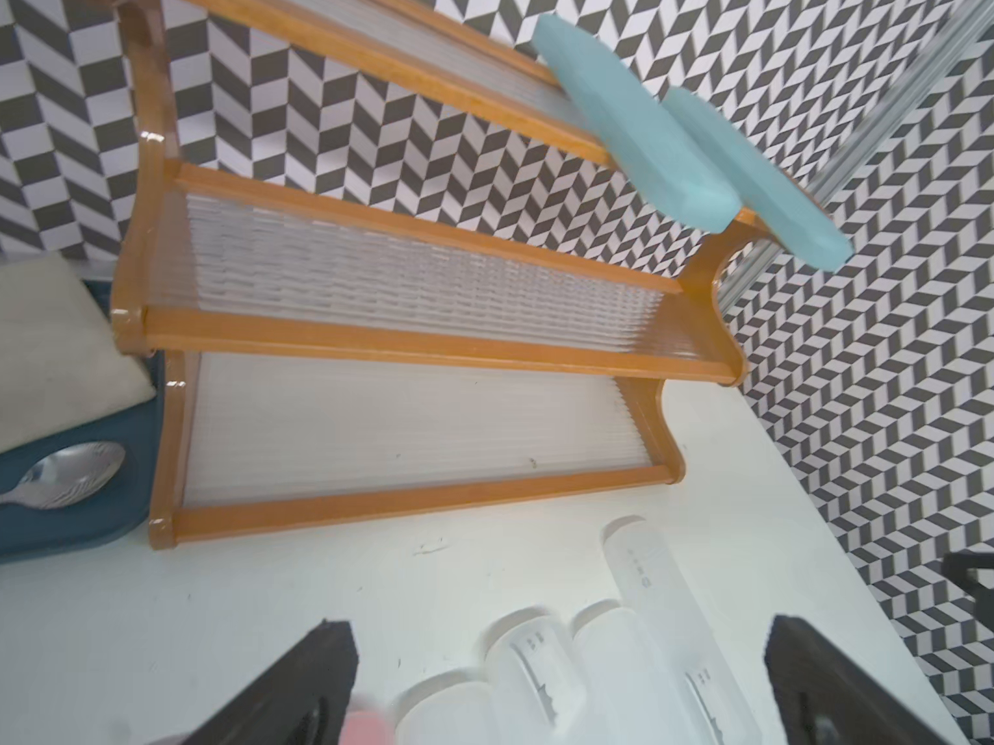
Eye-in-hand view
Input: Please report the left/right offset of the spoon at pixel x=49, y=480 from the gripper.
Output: 310 mm to the left.
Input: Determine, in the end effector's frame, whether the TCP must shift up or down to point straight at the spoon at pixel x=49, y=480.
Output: Down.
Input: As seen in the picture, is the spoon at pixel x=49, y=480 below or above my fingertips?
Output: Above.
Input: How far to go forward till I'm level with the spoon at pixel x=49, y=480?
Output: About 158 mm.
